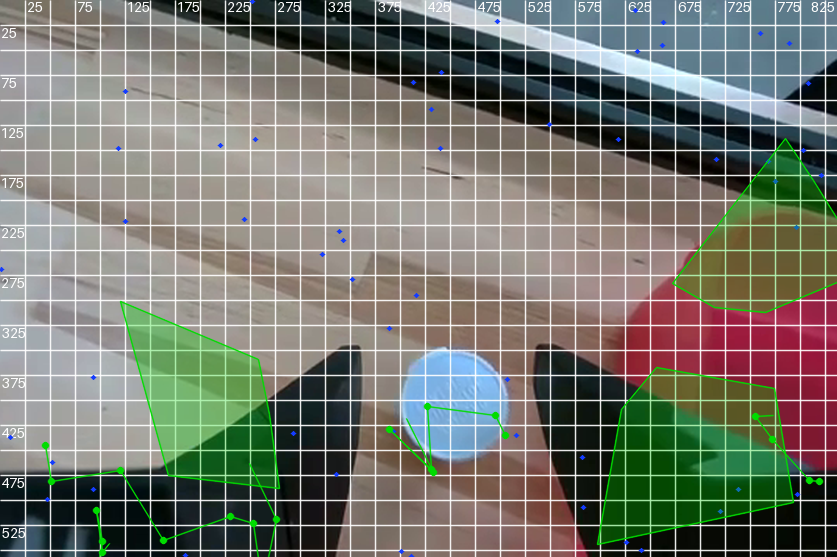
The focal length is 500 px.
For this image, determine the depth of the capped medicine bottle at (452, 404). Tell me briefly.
Around 11.9 cm.
